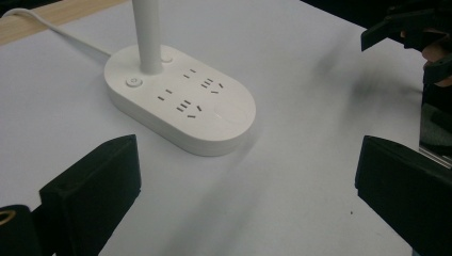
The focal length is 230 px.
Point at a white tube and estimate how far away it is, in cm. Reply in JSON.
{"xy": [146, 21], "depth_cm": 20.8}
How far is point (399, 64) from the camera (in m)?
0.426
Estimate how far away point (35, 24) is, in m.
0.348
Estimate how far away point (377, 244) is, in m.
0.216
